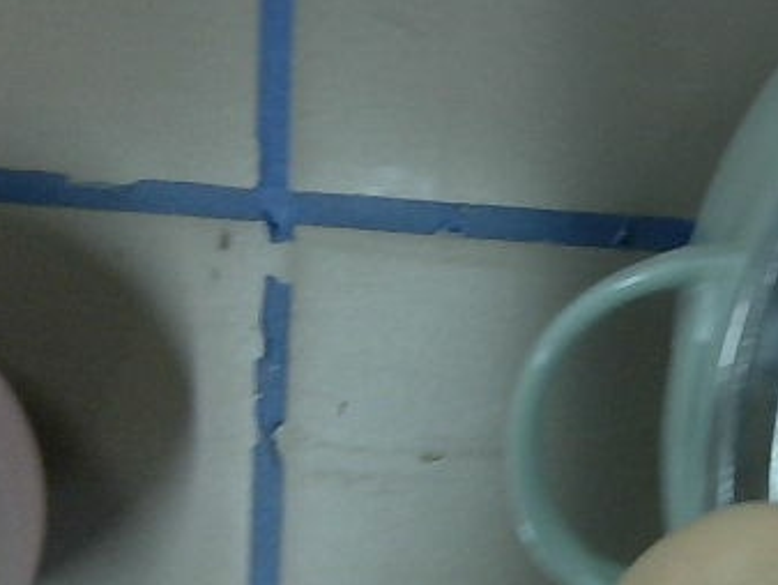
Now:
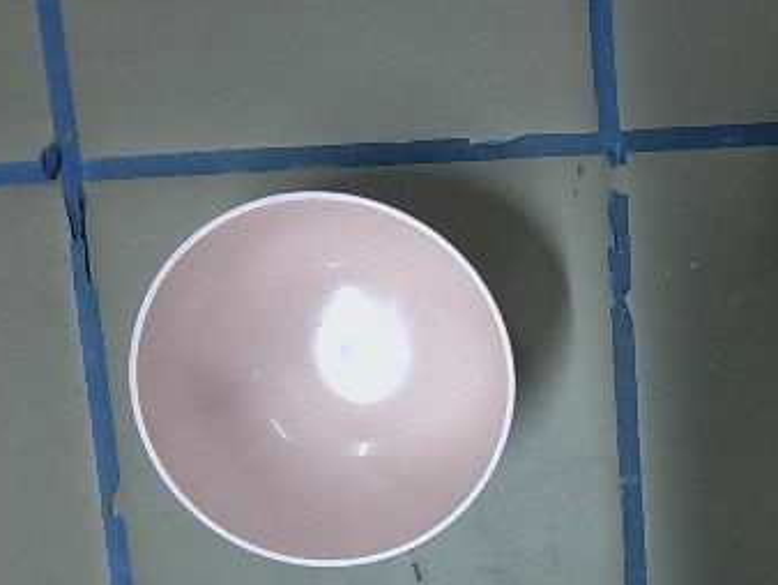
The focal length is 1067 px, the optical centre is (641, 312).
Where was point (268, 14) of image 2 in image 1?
out of view
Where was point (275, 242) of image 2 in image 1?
out of view
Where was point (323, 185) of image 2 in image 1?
out of view
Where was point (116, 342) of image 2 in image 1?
out of view
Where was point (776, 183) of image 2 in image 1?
[510, 298]
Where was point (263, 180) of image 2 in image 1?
out of view
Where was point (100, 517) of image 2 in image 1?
out of view
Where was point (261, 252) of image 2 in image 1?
out of view
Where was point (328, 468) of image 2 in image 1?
out of view
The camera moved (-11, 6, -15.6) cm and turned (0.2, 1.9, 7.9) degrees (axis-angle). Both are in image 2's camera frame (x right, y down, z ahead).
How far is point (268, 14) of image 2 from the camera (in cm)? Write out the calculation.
Same point in image 1: out of view, so can't triangulate
Estimated depth ~ 46.0 cm
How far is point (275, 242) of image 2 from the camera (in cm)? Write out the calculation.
Same point in image 1: out of view, so can't triangulate
Estimated depth ~ 44.0 cm
